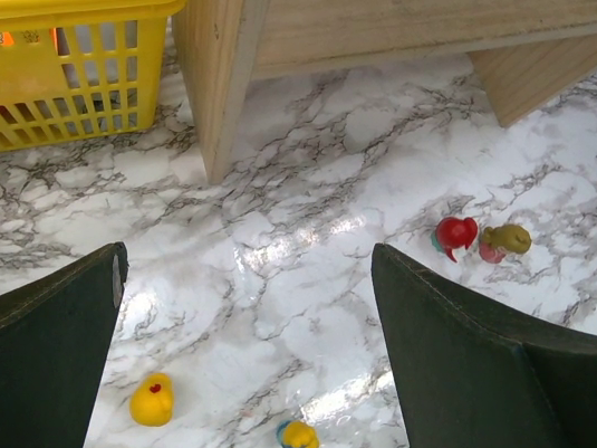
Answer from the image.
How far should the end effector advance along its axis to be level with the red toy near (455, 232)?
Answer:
roughly 18 cm
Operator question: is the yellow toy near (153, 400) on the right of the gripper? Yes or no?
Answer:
no
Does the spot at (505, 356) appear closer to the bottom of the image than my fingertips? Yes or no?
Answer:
yes
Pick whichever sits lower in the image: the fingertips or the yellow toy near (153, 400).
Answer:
the yellow toy near (153, 400)
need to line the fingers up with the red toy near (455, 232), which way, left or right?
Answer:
right
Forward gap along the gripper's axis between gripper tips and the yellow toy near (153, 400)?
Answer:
roughly 2 cm
